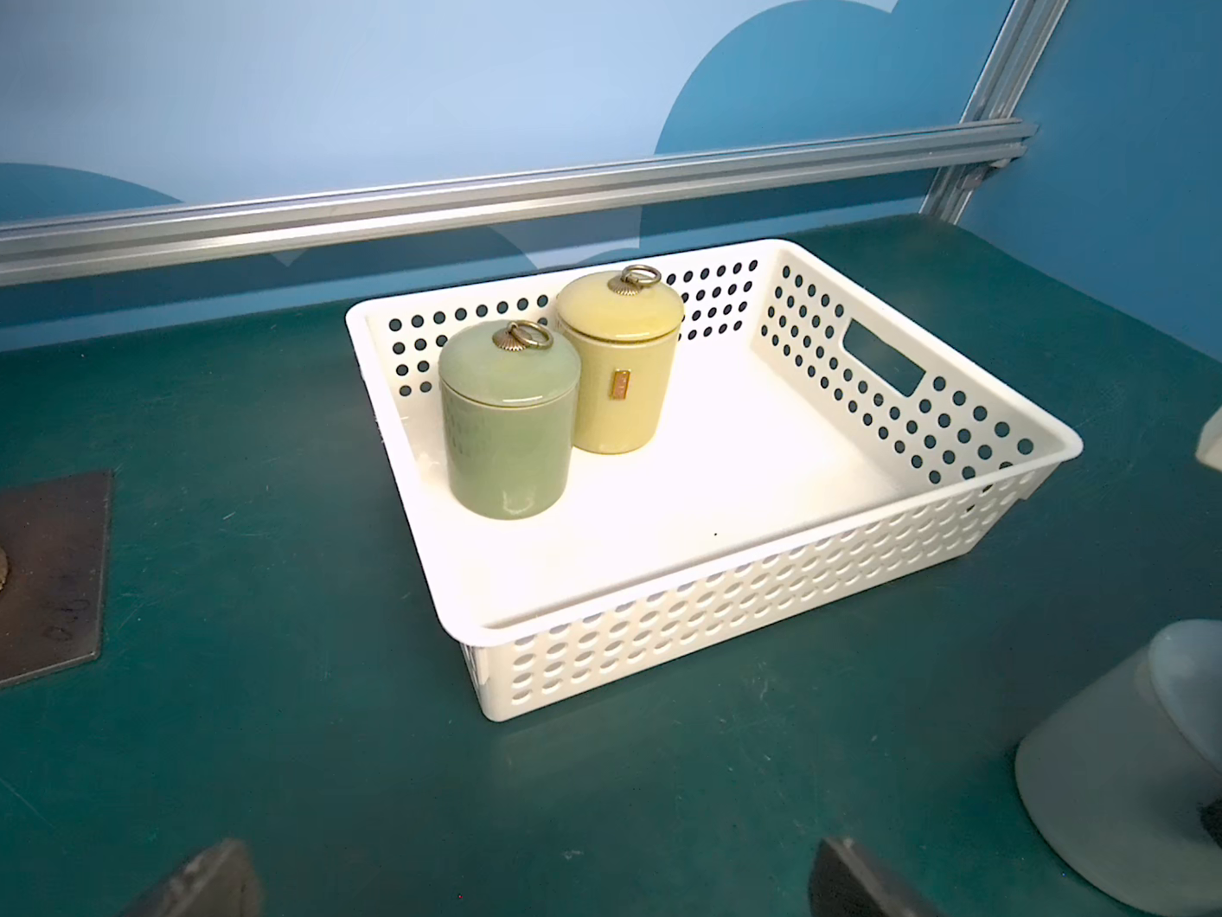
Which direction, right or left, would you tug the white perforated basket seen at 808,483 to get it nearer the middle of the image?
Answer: left
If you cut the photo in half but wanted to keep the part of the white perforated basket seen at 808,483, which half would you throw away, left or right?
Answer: left
